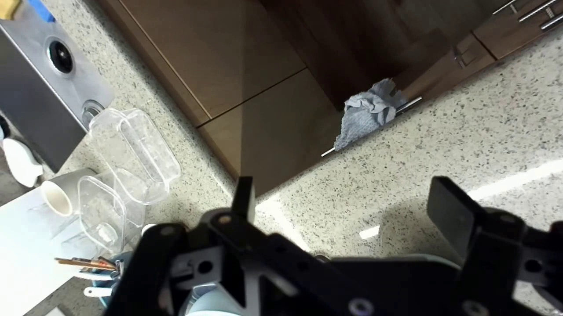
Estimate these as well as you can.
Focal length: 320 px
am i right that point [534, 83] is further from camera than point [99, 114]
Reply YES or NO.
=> NO
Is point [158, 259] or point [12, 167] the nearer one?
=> point [158, 259]
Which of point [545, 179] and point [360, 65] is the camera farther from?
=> point [360, 65]
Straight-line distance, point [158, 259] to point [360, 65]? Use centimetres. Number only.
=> 127.8
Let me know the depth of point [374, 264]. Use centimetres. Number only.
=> 9.5
